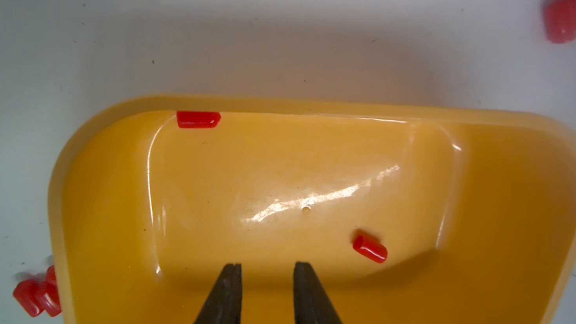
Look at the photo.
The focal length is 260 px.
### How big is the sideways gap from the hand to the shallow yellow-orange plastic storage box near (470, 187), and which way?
14.0cm right

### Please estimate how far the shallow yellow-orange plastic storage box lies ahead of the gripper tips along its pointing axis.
8.3cm

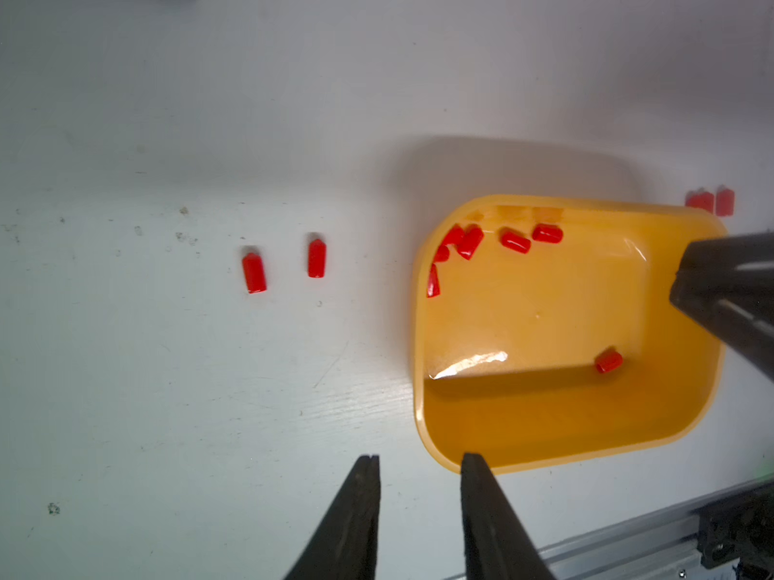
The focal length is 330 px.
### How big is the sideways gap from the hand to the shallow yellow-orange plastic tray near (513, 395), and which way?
7.5cm right

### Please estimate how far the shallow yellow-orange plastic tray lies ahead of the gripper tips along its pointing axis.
14.2cm

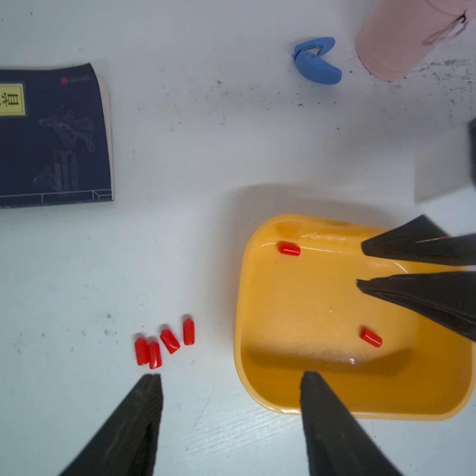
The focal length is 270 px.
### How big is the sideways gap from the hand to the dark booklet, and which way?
22.8cm left

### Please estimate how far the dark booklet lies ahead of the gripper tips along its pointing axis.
22.2cm

